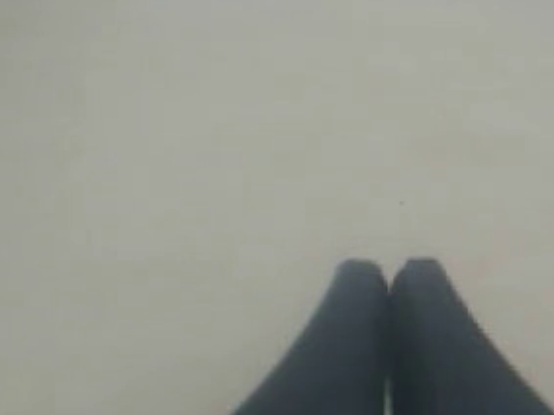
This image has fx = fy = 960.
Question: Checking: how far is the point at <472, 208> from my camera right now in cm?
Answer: 42.7

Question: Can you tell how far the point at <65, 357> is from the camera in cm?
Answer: 36.0

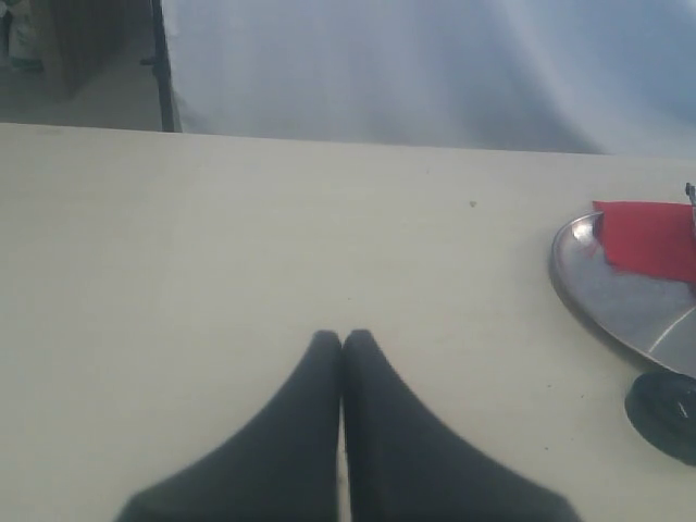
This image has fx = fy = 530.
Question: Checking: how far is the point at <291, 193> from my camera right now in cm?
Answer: 57.0

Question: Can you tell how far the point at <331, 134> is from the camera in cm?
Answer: 99.6

